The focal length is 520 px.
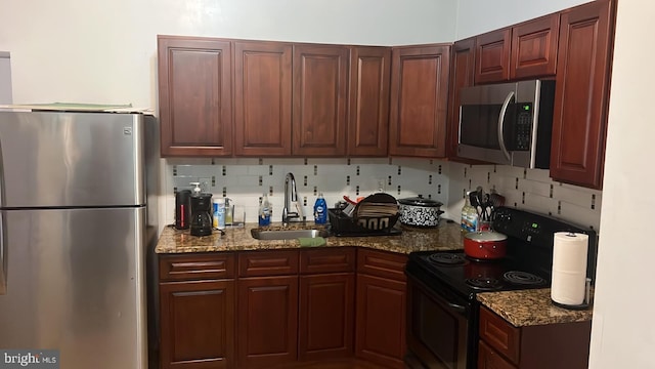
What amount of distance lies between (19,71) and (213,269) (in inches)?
69.9

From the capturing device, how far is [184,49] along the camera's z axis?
3184mm

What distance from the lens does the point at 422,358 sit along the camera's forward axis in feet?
9.87

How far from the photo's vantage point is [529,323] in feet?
7.03

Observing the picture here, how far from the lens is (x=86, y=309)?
2934 mm

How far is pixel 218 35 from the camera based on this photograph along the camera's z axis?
3.53m

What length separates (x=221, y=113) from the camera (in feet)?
10.8

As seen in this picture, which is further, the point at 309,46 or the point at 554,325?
the point at 309,46

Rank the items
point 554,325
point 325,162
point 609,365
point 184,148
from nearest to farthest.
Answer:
point 609,365 < point 554,325 < point 184,148 < point 325,162

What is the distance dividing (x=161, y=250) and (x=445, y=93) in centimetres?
203

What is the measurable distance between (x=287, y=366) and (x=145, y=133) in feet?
5.70

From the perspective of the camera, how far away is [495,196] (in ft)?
10.9

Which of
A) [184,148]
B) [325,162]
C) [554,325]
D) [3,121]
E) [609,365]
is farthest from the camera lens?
[325,162]

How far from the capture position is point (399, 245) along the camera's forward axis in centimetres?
325

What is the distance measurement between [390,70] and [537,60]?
1190 mm

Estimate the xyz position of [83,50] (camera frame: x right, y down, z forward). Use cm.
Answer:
(-159, -87, 336)

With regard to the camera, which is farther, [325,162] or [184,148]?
[325,162]

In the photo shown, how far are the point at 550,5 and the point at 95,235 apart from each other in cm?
281

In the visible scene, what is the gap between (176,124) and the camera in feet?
10.6

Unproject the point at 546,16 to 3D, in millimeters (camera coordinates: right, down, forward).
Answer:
(1032, -790, 2443)

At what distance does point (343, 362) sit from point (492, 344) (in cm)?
131

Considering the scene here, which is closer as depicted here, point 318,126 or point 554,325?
point 554,325

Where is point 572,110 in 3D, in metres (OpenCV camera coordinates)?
(1.05, -0.32, 2.22)
